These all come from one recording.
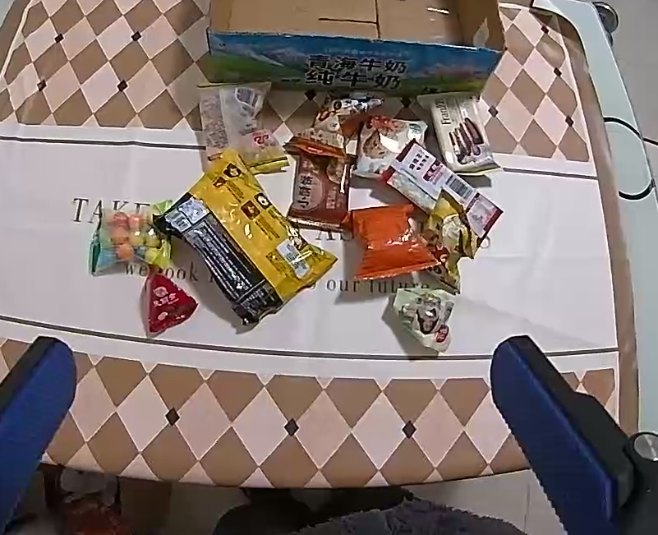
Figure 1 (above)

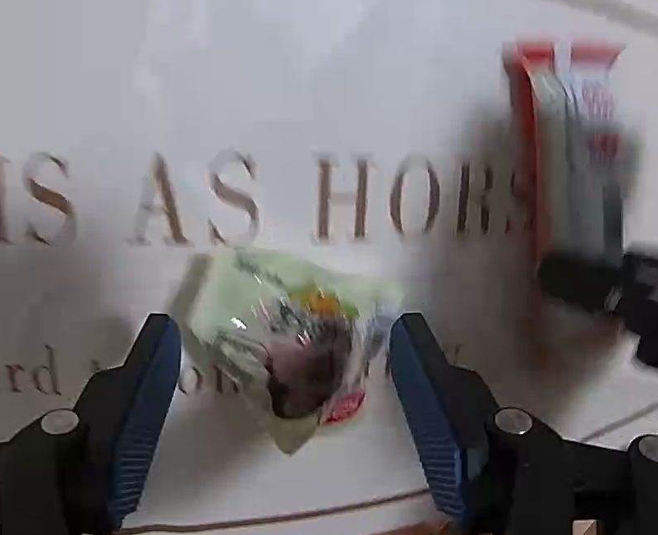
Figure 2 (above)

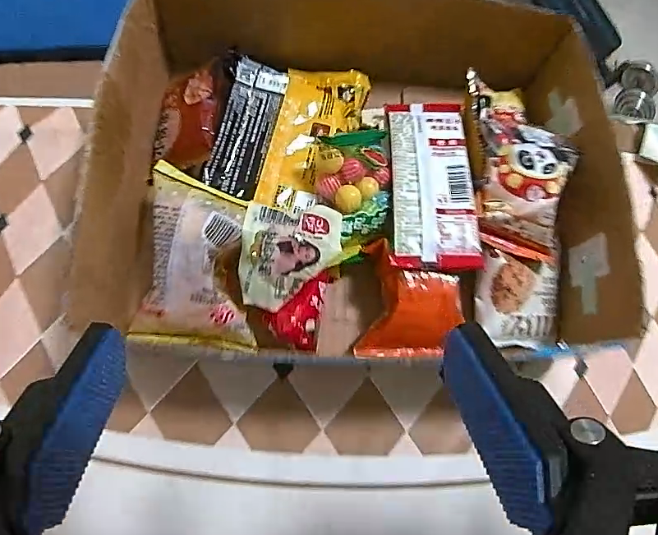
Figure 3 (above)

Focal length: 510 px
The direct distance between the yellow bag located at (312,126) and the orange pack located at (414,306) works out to 13.4 cm.
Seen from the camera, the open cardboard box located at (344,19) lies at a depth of 31.6 cm.
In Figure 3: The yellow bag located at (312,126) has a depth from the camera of 32.5 cm.
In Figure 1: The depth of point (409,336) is 51.5 cm.
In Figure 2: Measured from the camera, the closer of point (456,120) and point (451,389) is point (451,389).
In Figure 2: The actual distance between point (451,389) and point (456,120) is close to 10.5 cm.
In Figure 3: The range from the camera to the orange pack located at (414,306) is 29.5 cm.
